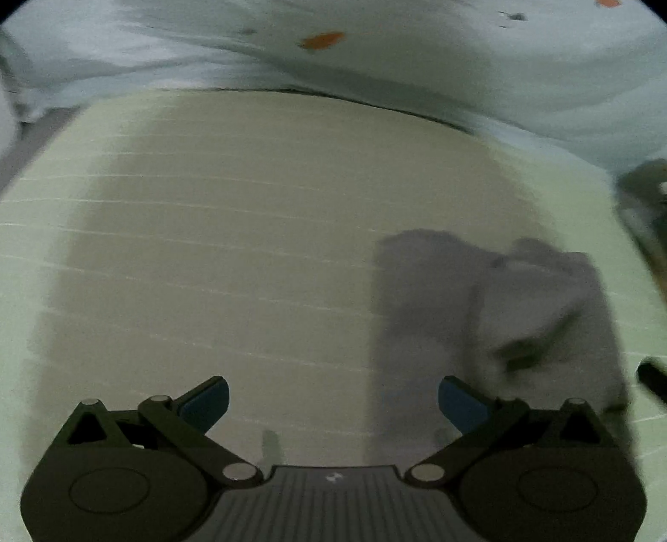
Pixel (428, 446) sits 20.4 centimeters from the camera.
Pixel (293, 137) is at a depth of 41.7 centimeters.
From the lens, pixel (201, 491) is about 4.7 centimeters away.
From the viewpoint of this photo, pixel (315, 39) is 41.7 centimeters away.
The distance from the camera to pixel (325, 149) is 40.7 centimeters.
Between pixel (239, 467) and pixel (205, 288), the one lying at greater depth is pixel (205, 288).
